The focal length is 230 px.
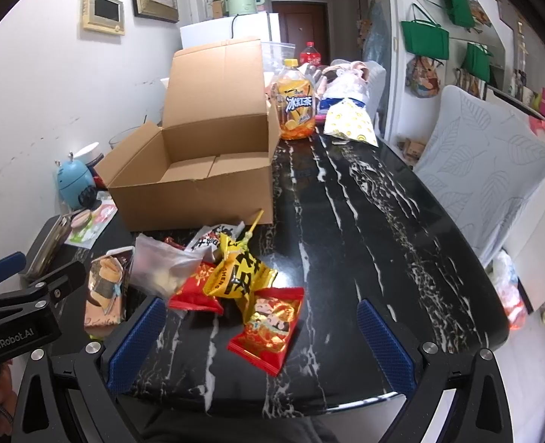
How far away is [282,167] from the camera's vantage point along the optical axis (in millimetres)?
439

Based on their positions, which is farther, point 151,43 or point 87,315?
point 151,43

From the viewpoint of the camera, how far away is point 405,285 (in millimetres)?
229

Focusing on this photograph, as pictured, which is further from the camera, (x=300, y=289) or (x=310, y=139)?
(x=310, y=139)

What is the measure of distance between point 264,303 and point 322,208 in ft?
0.595

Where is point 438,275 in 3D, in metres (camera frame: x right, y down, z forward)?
(0.211, 0.066, 0.232)

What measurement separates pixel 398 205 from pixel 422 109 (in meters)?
2.079

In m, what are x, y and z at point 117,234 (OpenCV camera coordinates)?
(-0.255, 0.020, 0.321)

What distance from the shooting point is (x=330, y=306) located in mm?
222

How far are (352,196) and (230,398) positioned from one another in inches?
12.78

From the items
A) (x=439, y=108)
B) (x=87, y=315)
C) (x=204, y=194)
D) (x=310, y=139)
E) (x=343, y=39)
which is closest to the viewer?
(x=87, y=315)

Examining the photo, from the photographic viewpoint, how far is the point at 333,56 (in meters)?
2.987

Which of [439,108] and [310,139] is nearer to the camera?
[310,139]

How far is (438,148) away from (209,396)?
31.86 inches

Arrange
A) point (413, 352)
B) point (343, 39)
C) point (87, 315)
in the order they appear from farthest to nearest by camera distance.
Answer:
point (343, 39)
point (87, 315)
point (413, 352)

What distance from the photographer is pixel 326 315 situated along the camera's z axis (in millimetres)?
214

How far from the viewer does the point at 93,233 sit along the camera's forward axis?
0.324 meters

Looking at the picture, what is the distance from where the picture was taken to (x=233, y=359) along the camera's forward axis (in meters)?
0.184

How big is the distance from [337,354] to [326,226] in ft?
0.568

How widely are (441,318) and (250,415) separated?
0.219m

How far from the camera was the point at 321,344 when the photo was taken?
0.627 feet

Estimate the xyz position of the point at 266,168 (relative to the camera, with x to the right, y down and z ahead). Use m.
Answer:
(-0.007, -0.061, 0.263)

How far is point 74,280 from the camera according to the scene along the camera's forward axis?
108mm
